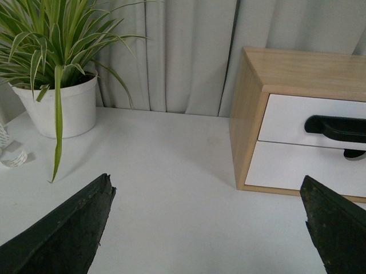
[INFO] lateral gap from the fingertips to the white pot at pixel x=60, y=105: 23.0cm to the left
[INFO] the white pot at pixel x=60, y=105 approach depth from the jaw tips: 30.5cm
